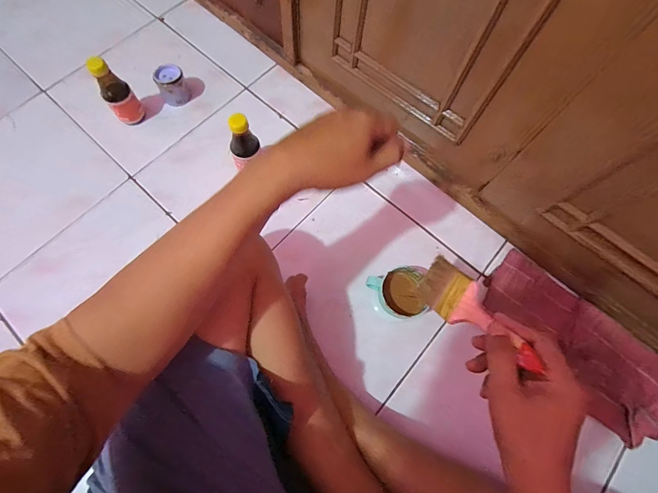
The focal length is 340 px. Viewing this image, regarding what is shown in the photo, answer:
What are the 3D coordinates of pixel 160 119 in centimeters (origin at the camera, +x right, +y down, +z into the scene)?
(-36.0, -27.1, 69.8)

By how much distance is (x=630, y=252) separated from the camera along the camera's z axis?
1.675ft

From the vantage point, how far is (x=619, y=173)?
41.8 cm

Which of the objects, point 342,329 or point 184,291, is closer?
point 184,291

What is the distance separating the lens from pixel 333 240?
2.054 feet

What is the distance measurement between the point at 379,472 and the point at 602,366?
15.62 inches

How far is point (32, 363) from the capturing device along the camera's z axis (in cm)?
23.4

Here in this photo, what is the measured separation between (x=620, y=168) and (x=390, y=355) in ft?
1.293

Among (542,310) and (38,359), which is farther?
(542,310)

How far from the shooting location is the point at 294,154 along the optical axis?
0.880 ft

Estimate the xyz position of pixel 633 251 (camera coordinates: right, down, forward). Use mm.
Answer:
(434, 5, 509)

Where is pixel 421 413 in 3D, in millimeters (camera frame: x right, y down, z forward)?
(139, 253, 541)

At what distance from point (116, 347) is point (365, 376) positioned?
391 millimetres

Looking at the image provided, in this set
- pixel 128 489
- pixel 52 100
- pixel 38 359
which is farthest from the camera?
pixel 52 100

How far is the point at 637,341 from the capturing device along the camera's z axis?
571 millimetres

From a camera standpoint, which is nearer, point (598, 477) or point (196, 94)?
point (598, 477)

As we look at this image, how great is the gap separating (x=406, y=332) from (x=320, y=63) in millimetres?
532

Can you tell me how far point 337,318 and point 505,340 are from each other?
0.953 feet

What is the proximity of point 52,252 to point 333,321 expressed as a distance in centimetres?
53.6

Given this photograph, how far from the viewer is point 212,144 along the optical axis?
68.1 centimetres

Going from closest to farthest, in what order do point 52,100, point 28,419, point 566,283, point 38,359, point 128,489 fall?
1. point 28,419
2. point 38,359
3. point 128,489
4. point 566,283
5. point 52,100

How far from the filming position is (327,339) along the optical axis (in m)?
0.566

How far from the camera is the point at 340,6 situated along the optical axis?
533 mm
